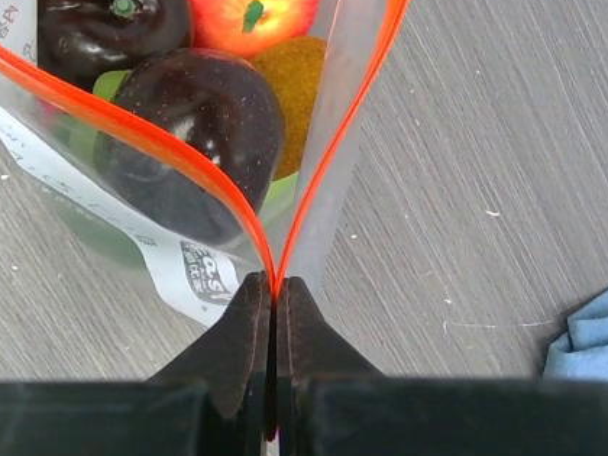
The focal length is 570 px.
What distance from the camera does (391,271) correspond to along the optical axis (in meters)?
0.388

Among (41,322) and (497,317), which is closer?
(41,322)

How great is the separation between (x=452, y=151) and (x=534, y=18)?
0.127 metres

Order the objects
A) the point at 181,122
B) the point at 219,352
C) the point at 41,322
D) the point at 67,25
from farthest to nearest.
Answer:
the point at 41,322 > the point at 67,25 > the point at 181,122 > the point at 219,352

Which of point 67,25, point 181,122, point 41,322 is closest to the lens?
point 181,122

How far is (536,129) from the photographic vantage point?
431mm

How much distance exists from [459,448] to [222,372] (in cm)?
5.4

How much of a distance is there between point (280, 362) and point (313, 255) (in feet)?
0.906

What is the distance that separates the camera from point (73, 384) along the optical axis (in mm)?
35

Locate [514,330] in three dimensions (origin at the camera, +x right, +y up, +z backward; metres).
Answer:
(0.156, -0.076, -0.428)

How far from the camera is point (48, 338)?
1.017 ft

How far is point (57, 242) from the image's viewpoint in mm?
310

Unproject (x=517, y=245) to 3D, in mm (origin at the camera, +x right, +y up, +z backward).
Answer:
(158, -13, -427)

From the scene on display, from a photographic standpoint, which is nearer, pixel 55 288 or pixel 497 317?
pixel 55 288

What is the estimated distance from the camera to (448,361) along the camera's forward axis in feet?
1.335

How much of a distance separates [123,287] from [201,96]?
7.32 inches

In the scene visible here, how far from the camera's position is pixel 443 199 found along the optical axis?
1.319ft

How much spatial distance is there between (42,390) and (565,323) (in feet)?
1.542

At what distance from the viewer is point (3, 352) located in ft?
0.990

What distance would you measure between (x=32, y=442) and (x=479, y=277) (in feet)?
1.341

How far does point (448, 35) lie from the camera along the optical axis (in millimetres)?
400

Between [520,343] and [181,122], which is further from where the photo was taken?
[520,343]

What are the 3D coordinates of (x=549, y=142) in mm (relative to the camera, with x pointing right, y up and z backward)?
(186, 65, -436)
